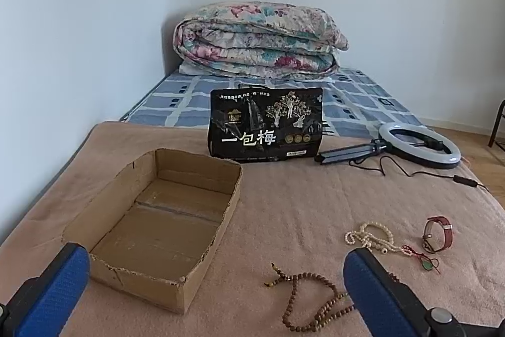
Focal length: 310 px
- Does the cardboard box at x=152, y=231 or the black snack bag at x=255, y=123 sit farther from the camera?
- the black snack bag
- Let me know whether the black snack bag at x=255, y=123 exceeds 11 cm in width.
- yes
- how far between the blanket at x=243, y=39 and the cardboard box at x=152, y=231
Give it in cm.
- about 101.4 cm
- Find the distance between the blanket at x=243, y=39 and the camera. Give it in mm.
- about 1217 mm
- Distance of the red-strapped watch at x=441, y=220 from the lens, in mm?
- about 370 mm
